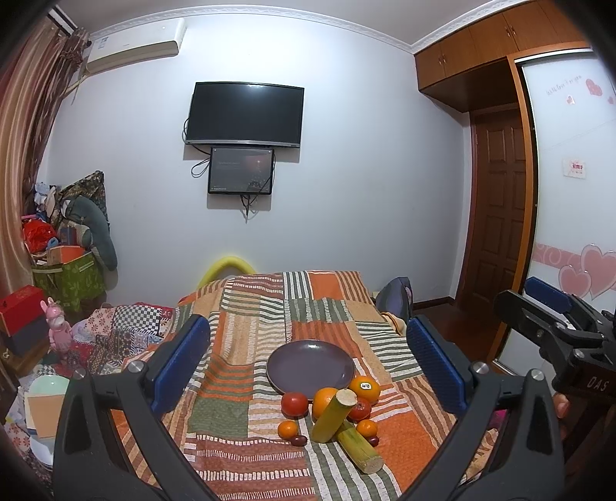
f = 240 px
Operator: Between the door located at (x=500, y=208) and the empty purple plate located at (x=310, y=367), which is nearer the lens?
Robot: Comparing the empty purple plate located at (x=310, y=367) with the door located at (x=500, y=208), the nearer to the camera is the empty purple plate.
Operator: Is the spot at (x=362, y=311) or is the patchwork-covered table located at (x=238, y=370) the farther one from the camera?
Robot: For the spot at (x=362, y=311) versus the patchwork-covered table located at (x=238, y=370), the deeper object is the spot at (x=362, y=311).
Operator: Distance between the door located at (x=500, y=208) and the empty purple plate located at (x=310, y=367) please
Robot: The distance separating the door located at (x=500, y=208) and the empty purple plate located at (x=310, y=367) is roughly 83.5 inches.
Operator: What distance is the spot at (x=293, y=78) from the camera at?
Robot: Along the camera's viewing axis, the spot at (x=293, y=78) is 53.1 inches out.
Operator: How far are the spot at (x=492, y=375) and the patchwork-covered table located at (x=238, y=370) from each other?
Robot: A string stretched from the spot at (x=492, y=375) to the patchwork-covered table located at (x=238, y=370) would measure 20.5 inches.
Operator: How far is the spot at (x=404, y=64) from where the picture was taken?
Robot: The estimated depth of the spot at (x=404, y=64) from the camera is 60.2 inches.
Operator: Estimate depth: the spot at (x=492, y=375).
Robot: The camera is separated from the spot at (x=492, y=375) by 2.3 inches.
